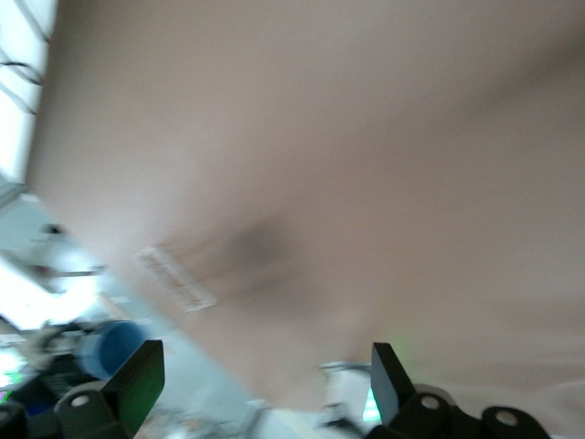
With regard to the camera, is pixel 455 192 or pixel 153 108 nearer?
pixel 455 192

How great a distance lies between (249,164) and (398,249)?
283 millimetres

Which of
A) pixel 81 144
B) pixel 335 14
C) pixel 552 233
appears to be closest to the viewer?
pixel 335 14

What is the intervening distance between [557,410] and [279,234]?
60.5cm

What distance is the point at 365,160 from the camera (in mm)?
494

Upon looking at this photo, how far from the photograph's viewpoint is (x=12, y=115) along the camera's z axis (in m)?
0.78

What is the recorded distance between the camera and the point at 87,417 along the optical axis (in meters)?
0.10

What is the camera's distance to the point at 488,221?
0.47 m

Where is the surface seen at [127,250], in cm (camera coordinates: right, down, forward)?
(-48.1, 8.4, 101.2)

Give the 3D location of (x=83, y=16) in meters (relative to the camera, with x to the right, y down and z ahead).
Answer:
(-0.330, -0.319, 0.548)

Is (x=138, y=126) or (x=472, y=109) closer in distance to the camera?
(x=472, y=109)

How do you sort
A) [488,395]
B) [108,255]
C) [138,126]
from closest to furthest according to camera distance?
[138,126] → [488,395] → [108,255]

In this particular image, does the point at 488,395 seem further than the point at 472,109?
Yes

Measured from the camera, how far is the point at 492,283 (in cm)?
53.0

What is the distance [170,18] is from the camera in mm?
485

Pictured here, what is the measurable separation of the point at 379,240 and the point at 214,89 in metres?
0.35

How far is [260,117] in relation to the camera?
52.5 centimetres

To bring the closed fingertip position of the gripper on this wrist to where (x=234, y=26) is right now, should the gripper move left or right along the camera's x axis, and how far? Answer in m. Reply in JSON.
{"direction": "left", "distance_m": 0.067}

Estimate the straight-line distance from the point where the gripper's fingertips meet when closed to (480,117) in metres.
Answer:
0.36

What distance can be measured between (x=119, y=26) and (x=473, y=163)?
0.54 metres

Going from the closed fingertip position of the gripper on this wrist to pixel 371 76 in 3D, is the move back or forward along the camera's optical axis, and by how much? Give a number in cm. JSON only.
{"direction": "forward", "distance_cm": 25.5}

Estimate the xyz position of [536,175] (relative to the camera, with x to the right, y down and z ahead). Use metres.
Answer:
(0.280, -0.053, 0.407)

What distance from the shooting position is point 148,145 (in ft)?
2.23

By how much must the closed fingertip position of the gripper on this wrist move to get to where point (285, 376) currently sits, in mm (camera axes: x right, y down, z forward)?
(-18, 421, 926)

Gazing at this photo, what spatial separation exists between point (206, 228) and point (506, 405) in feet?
2.34

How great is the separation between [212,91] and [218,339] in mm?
858

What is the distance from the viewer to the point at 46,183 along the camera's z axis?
0.97 metres
